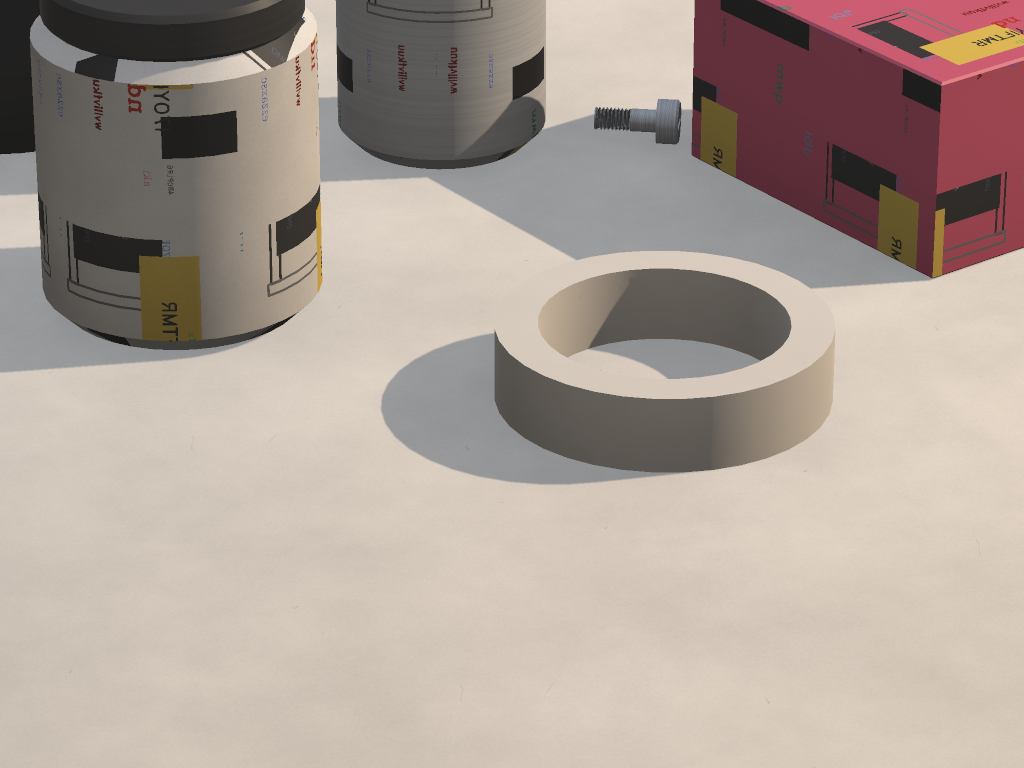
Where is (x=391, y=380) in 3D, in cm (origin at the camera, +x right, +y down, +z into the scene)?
(-3.7, -0.1, 134.3)

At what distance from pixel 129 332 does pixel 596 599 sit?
0.680 ft

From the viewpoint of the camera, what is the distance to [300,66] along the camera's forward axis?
1.34m

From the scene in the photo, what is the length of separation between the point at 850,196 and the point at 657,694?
29.9 cm

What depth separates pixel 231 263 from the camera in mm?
1346

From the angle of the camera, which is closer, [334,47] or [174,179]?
[174,179]

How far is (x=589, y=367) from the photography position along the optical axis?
51.06 inches

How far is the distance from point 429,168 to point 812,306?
0.20m

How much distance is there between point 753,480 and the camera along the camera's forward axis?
1.28m

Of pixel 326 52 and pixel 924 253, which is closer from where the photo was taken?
pixel 924 253

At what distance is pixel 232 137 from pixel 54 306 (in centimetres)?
8.9

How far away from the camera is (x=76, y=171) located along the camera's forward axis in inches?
52.74

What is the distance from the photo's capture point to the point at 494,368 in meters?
1.33

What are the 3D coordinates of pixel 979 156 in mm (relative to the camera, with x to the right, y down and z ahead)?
(148, -72, 1399)

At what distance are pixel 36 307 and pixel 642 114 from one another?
0.23 metres

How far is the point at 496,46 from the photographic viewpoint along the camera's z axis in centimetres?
146.4

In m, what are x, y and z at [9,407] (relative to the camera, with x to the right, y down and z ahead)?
(-0.151, 0.007, 1.327)

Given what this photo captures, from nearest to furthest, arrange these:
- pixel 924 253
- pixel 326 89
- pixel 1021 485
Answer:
pixel 1021 485 < pixel 924 253 < pixel 326 89

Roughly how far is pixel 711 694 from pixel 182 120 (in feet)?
0.87

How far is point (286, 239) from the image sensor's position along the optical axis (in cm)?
135.7

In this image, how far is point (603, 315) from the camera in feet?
4.46

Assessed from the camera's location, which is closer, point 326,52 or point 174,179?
point 174,179

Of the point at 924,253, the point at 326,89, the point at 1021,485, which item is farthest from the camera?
the point at 326,89
